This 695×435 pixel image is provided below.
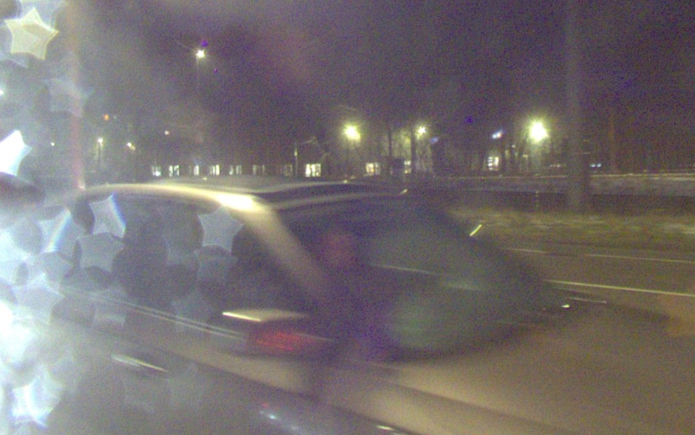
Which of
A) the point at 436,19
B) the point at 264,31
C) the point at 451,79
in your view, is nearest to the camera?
the point at 436,19

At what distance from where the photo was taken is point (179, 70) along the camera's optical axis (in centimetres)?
6566

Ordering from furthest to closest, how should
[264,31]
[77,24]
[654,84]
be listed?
[264,31] → [654,84] → [77,24]

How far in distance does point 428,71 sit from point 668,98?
15702mm

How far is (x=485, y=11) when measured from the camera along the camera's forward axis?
49837 mm

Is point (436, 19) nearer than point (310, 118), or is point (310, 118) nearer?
point (436, 19)

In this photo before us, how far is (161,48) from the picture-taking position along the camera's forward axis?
65818mm

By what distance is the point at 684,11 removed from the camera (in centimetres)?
4635

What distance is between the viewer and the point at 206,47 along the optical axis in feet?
205

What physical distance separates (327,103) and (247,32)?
10.0 m

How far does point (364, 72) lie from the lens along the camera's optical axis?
6252 cm

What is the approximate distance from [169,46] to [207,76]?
5.90 m

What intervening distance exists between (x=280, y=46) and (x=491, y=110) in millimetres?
19308

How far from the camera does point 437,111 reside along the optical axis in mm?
55186

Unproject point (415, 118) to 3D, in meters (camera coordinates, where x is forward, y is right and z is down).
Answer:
(53.63, 5.17, -7.50)

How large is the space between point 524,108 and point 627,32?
310 inches

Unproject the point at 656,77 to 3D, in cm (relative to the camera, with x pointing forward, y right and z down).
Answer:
(4956, 2093, -946)

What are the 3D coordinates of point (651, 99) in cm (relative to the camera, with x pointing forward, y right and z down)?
(4766, 1972, -765)

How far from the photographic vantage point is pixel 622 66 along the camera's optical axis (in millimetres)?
50294

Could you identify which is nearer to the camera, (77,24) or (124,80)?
(77,24)

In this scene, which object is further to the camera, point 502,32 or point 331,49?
point 331,49

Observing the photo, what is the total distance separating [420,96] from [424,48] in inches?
166

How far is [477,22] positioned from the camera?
162 feet
